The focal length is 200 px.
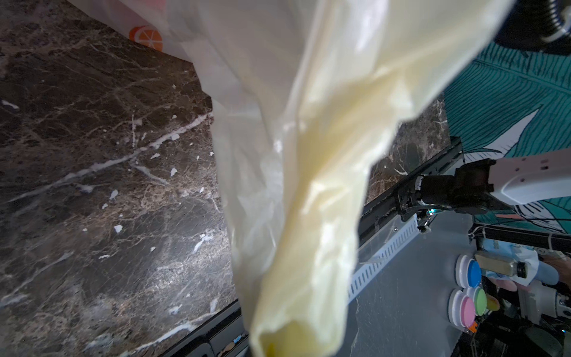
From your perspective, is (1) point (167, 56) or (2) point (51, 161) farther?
(1) point (167, 56)

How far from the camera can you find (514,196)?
1.022 ft

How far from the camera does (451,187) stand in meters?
0.39

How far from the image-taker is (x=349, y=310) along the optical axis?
34.3 centimetres

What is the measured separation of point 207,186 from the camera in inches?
9.21

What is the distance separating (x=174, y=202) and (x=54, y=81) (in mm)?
139

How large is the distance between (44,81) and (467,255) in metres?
0.95

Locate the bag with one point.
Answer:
(308, 154)

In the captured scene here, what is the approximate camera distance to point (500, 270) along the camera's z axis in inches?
23.43

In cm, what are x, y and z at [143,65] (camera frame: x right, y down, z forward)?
(-14.1, -10.4, 20.6)

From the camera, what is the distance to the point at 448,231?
21.85 inches

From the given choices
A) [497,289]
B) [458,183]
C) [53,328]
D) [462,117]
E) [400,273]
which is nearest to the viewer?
[53,328]

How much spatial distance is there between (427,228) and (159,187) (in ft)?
1.87

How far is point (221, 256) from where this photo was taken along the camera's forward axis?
23.9 centimetres

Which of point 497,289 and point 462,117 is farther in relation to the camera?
point 497,289

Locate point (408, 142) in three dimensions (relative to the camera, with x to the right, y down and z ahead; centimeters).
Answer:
(30.0, -6.7, 46.7)

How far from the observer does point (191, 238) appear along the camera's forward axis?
8.78 inches

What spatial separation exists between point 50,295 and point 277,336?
0.737 feet
